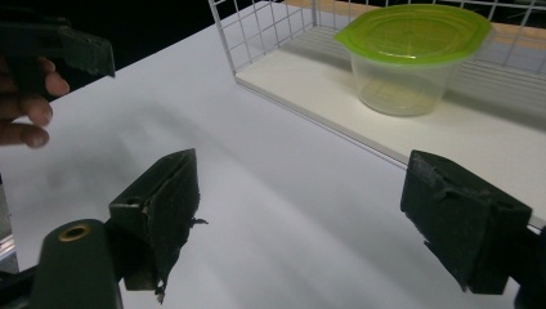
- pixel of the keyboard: Not in this picture
